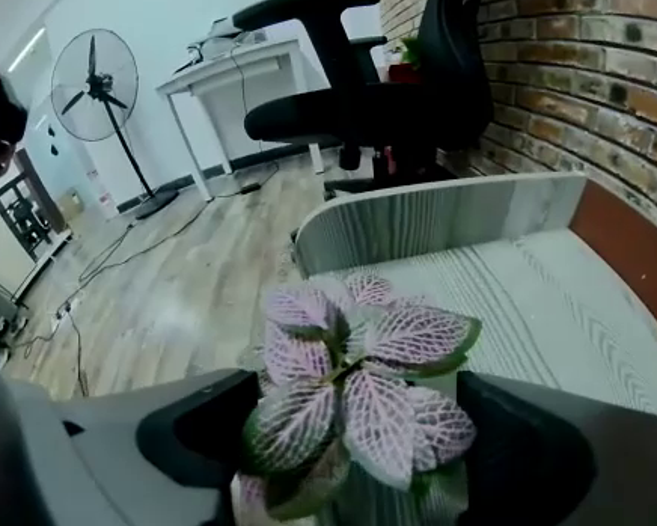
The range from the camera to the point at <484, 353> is 11.6 centimeters.
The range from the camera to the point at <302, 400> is 6.9 centimeters.
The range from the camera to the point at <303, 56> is 126.9 centimeters.
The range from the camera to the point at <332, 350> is 8.0 centimeters.
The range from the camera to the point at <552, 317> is 11.6 centimeters.
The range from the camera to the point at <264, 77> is 136.3 centimeters.
